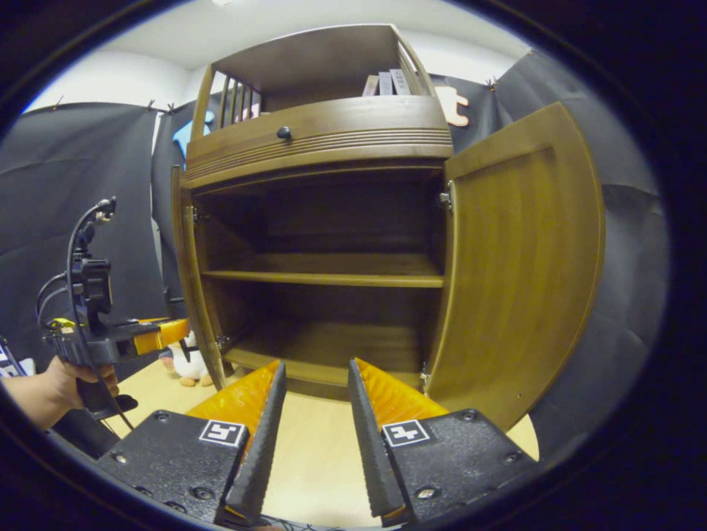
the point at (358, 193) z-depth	66.6 centimetres
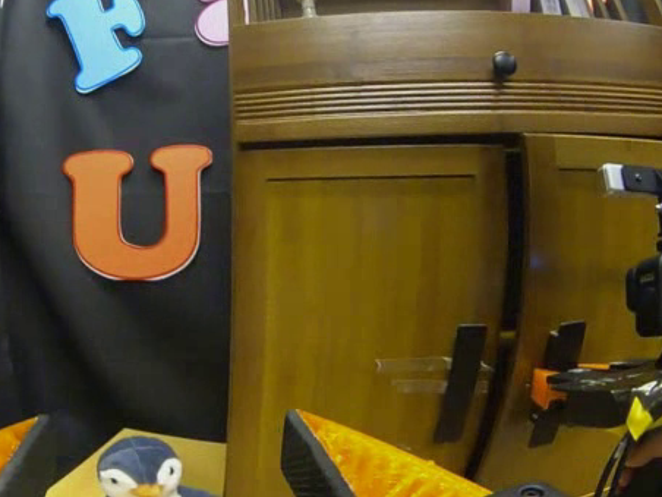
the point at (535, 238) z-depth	43.7 centimetres
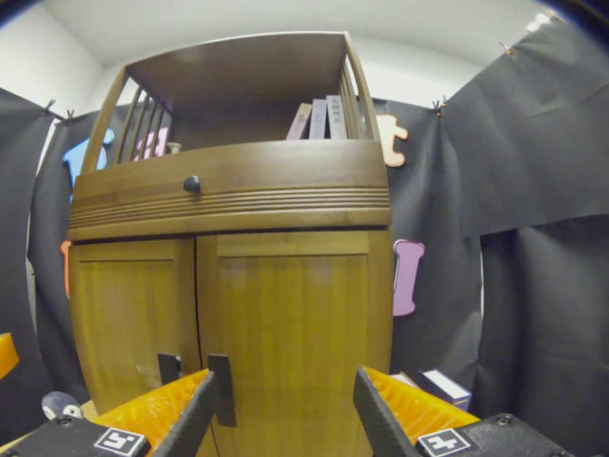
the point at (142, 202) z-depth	38.7 centimetres
